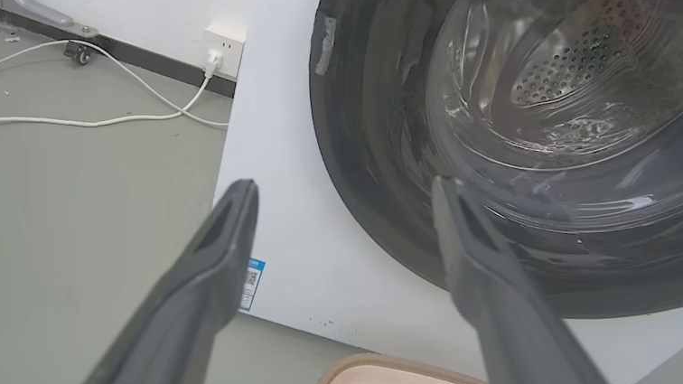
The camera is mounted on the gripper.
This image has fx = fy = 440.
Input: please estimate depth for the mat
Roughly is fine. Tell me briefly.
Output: I can't spot any mat.
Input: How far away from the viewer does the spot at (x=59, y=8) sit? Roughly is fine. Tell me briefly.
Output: Around 1052mm.
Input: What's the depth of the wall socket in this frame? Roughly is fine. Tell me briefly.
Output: About 1036mm.
